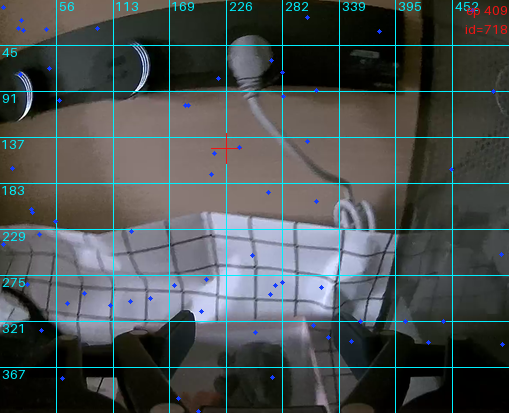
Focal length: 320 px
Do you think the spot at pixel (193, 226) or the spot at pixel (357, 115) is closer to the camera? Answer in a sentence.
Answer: The spot at pixel (357, 115) is closer.
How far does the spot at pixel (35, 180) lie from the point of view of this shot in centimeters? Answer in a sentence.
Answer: Its depth is about 35.5 centimetres.
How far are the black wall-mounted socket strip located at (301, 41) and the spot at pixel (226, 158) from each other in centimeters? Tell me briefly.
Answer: Roughly 14.0 centimetres.
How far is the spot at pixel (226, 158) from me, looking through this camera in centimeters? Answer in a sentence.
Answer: I'd estimate 33.2 centimetres.
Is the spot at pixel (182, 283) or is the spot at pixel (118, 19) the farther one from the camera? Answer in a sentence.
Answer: The spot at pixel (182, 283) is deeper.
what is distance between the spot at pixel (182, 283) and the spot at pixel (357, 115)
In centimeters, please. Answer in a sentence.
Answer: I'd say 27.4 centimetres.
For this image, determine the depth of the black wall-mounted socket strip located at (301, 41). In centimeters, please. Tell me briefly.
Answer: Somewhere near 27.0 centimetres.
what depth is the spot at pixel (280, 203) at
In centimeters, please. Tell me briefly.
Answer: Close to 34.4 centimetres.
